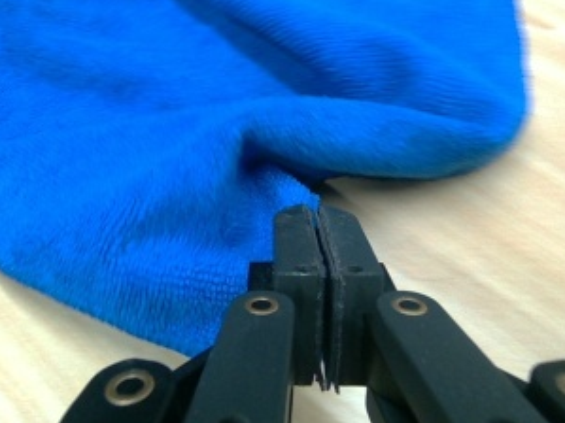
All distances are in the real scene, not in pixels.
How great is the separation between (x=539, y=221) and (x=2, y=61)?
0.242 meters

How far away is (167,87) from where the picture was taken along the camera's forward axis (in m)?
0.183

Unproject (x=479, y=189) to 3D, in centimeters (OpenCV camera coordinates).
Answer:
(7.5, -0.8, 15.7)

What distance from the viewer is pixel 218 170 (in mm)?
135

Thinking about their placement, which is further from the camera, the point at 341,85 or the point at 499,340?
the point at 341,85

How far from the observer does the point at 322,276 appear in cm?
7.7

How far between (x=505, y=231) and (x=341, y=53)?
0.094 metres

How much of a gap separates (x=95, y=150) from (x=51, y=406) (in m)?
0.093

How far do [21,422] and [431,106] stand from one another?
6.96 inches

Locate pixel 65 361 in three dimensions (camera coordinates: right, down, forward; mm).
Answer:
(-72, 50, 135)

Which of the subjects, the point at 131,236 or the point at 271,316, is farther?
the point at 131,236

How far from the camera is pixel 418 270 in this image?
0.143m

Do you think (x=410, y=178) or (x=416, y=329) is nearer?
(x=416, y=329)

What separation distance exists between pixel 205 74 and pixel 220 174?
2.92 inches

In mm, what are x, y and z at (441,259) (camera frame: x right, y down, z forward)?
(56, 17, 145)

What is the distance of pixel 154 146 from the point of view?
162 mm

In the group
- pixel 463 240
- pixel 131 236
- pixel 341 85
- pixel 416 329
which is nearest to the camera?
pixel 416 329

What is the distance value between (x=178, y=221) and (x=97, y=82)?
0.099 meters

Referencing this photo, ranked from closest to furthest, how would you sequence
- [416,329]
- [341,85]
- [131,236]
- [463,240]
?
1. [416,329]
2. [131,236]
3. [463,240]
4. [341,85]

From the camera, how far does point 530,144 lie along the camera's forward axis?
0.165 metres

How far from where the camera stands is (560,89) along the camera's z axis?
0.178 m

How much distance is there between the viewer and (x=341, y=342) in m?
0.078

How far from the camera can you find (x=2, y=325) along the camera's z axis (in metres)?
0.141
